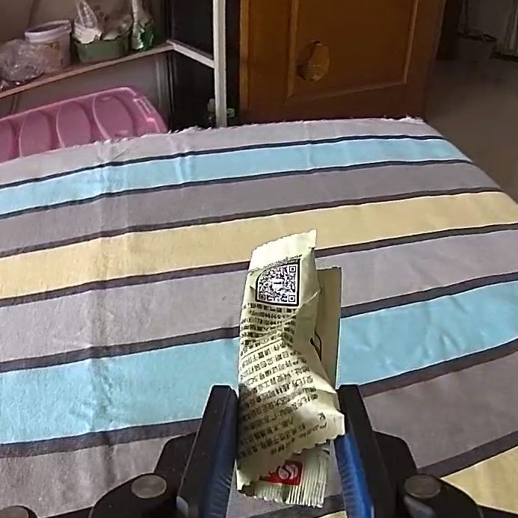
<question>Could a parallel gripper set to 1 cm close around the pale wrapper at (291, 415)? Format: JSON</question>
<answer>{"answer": false}</answer>
